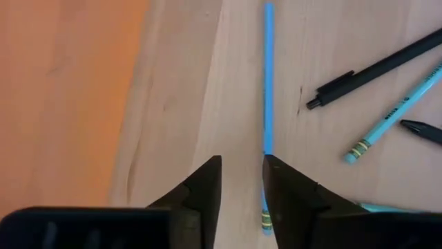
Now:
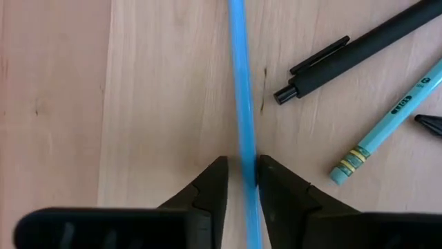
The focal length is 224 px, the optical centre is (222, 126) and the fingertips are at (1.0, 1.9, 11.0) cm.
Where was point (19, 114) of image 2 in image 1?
[157, 110]
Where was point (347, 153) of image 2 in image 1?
[355, 143]
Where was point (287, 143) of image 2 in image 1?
[314, 136]
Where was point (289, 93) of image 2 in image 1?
[315, 103]
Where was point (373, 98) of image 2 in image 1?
[372, 109]
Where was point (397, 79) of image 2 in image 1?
[387, 97]
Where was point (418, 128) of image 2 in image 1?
[404, 129]
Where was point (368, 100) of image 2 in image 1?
[368, 110]
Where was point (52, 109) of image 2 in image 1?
[173, 107]
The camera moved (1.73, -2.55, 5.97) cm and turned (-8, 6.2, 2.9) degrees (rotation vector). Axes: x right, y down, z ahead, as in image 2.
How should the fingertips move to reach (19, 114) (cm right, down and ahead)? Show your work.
In image 1: (157, 110)
Lens distortion: small
Corrected for the turn = (157, 110) rotated by (8, -6.2, -2.9) degrees = (127, 81)
Disparity in x = 127 - 19 = 108 px
Pixels from centre = 127 - 222 = -95 px
Depth = (focal length * move right - pixels from centre * move ahead) / disparity = (224 * 1.73 - (-95) * 5.97) / 108 = (387.52 - (-567.15)) / 108 = 954.67 / 108 = 8.8 cm
Right of the camera = (x - centre x) * depth / focal length = (19 - 222) * 8.8 / 224 = -8.0 cm
Down from the camera = (y - centre y) * depth / focal length = (114 - 126) * 8.8 / 224 = -0.5 cm
Offset = (right, down, depth) - fingertips = (-8.0, -0.5, 8.8) - (1.0, 1.9, 11.0) = (-9.0, -2.4, -2.2) cm
Between the fingers? no
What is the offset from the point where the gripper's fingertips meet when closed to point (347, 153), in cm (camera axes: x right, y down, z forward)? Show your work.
In image 1: (355, 143)
Lens distortion: small
Corrected for the turn = (355, 143) rotated by (8, -6.2, -2.9) degrees = (324, 106)
Disparity in y = 106 - 153 = -47 px
Pixels from centre = 106 - 126 = -20 px
Depth = (focal length * move down - pixels from centre * move ahead) / disparity = (224 * (-2.55) - (-20) * 5.97) / (-47) = (-571.2 - (-119.4)) / (-47) = -451.8 / (-47) = 9.6 cm
Right of the camera = (x - centre x) * depth / focal length = (347 - 222) * 9.6 / 224 = 5.4 cm
Down from the camera = (y - centre y) * depth / focal length = (153 - 126) * 9.6 / 224 = 1.2 cm
Offset = (right, down, depth) - fingertips = (5.4, 1.2, 9.6) - (1.0, 1.9, 11.0) = (4.4, -0.7, -1.4) cm
Between the fingers? maybe
